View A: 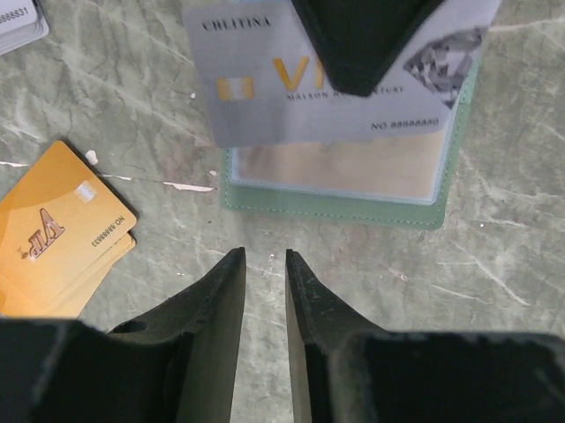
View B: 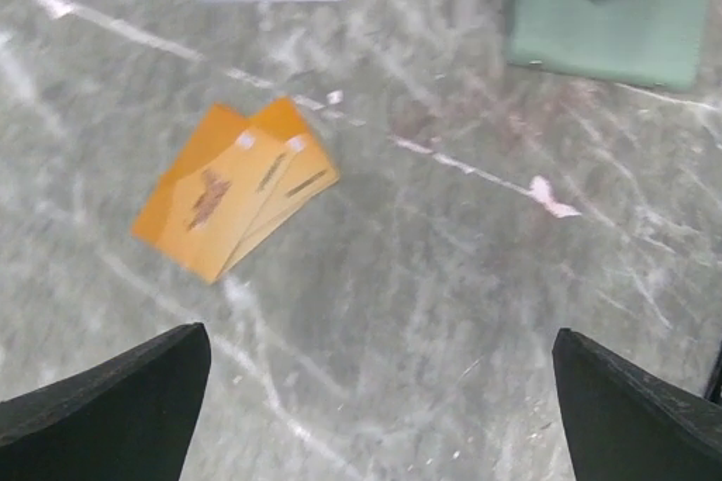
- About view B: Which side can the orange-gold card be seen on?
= left
